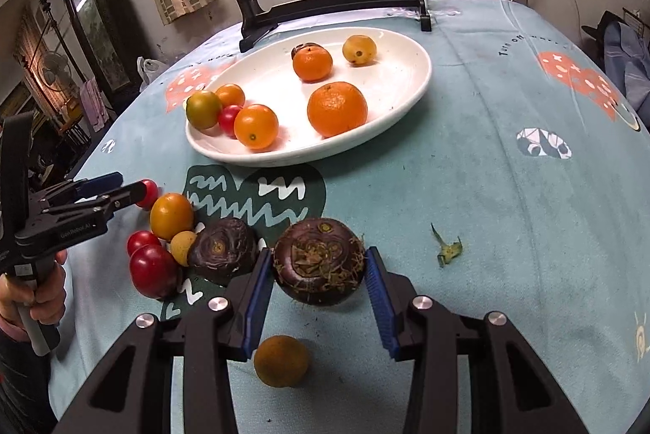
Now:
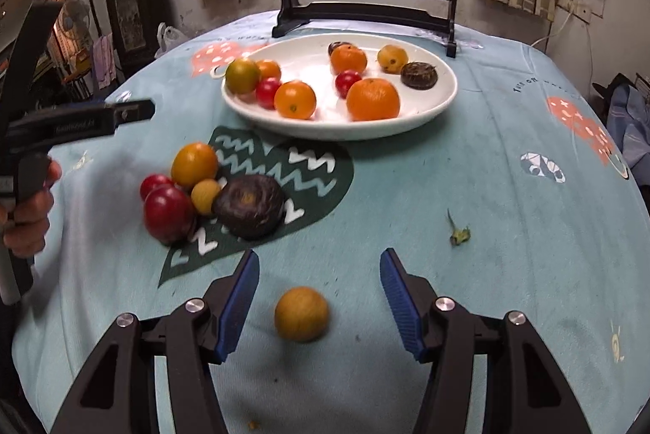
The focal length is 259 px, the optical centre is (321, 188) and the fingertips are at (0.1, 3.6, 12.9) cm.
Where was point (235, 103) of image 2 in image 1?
[198, 143]
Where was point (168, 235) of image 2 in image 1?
[157, 291]
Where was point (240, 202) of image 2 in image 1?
[211, 253]
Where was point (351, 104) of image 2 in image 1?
[312, 118]
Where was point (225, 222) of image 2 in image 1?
[202, 274]
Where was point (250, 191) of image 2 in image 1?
[220, 239]
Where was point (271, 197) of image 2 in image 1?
[239, 242]
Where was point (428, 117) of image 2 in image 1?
[403, 111]
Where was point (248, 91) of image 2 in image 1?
[211, 124]
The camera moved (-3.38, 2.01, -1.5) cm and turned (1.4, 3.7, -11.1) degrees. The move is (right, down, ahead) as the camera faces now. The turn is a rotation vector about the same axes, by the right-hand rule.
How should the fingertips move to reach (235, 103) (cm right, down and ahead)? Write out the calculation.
In image 1: (198, 143)
Lens distortion: too large to triangulate
Depth: about 21.8 cm
Right of the camera: about -7.8 cm
Down from the camera: about -7.7 cm
From the fingertips = (right, down, depth) - fingertips = (-7.8, -7.7, 21.8) - (0.1, 3.6, 12.9) = (-7.9, -11.3, 8.9) cm
Is that point where the fingertips would close? no
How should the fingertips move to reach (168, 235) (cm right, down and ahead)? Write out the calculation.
In image 1: (157, 291)
Lens distortion: too large to triangulate
Depth: about 14.6 cm
Right of the camera: about -10.0 cm
Down from the camera: about 3.0 cm
From the fingertips = (right, down, depth) - fingertips = (-10.0, 3.0, 14.6) - (0.1, 3.6, 12.9) = (-10.1, -0.6, 1.7) cm
Is that point where the fingertips would close? no
